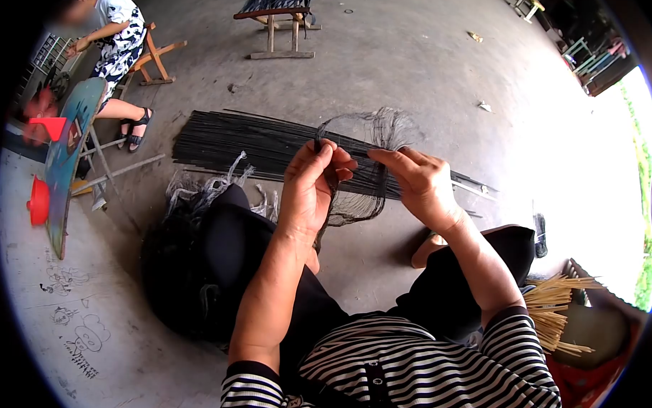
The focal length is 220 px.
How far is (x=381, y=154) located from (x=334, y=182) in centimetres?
8.6

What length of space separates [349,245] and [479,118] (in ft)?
2.77

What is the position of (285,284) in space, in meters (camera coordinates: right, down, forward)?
(-0.056, 0.110, 0.287)

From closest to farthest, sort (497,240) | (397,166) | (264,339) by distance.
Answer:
(397,166) → (264,339) → (497,240)

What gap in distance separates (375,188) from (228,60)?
1034mm

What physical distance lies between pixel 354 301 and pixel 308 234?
1.709ft

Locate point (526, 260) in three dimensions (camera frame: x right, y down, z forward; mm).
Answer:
(378, 107, 276)

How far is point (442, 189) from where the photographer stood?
0.24m

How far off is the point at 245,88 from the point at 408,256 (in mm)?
945

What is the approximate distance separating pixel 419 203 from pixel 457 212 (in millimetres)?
63

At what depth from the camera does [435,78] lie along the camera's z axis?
0.83 meters

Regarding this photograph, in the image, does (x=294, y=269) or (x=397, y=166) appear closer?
(x=397, y=166)

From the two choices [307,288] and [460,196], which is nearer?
[307,288]

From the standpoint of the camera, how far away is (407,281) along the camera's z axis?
28.36 inches

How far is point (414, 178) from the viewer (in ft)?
0.76

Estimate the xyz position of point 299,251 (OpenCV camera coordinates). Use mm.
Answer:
(-35, 62, 287)

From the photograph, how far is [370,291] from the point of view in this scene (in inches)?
27.92

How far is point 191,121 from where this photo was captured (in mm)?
787

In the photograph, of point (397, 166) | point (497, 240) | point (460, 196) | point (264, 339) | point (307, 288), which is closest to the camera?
point (397, 166)

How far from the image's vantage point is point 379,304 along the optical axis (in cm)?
70.1

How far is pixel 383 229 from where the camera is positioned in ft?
2.45

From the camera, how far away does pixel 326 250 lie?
2.407 feet
